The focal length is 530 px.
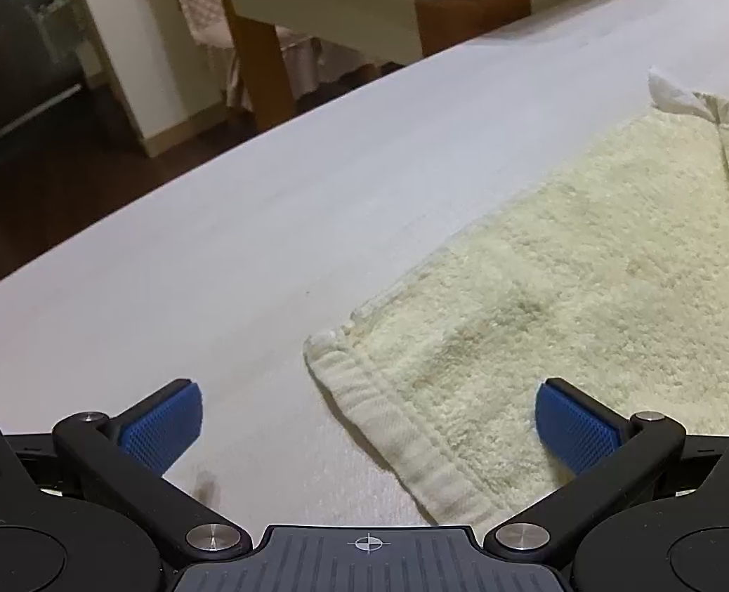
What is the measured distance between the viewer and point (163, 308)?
22.9 centimetres

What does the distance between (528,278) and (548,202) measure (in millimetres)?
48

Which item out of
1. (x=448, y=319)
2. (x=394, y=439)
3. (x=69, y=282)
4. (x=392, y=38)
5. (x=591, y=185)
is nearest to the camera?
(x=394, y=439)

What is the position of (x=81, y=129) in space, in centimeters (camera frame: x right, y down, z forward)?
(-135.7, -77.4, 216.9)

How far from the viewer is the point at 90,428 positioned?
90 mm

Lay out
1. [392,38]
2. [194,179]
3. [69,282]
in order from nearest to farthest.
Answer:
[69,282]
[194,179]
[392,38]

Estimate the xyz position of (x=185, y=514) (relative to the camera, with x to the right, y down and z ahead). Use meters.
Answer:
(-0.026, 0.032, 0.069)

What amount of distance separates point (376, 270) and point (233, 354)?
6.8cm

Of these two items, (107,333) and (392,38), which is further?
(392,38)

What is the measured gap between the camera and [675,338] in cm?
16.1

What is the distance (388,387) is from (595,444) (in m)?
0.080

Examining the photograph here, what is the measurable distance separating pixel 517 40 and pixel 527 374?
30.8 cm

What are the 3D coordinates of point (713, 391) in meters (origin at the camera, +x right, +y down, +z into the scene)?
(0.116, 0.034, 0.145)

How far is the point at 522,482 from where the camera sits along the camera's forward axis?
144mm

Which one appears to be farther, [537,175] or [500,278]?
[537,175]

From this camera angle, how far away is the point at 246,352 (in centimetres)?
20.2

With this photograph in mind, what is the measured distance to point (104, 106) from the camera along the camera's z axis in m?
2.300

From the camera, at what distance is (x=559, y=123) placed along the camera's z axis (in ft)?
0.894

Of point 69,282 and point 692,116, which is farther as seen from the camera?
point 69,282

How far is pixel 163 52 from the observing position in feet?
5.171

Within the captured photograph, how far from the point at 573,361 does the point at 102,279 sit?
0.750 feet

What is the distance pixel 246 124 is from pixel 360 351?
1748 mm

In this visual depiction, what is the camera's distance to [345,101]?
33.8 cm
